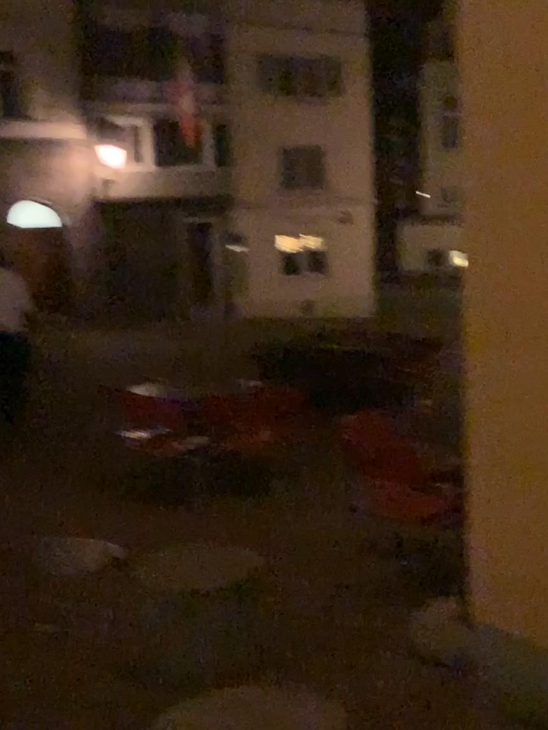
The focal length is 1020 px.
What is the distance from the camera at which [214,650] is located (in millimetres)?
3907

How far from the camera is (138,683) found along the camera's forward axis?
374cm

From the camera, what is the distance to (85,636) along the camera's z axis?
14.0 feet

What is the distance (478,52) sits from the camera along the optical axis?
2950mm

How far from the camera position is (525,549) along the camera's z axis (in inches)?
123
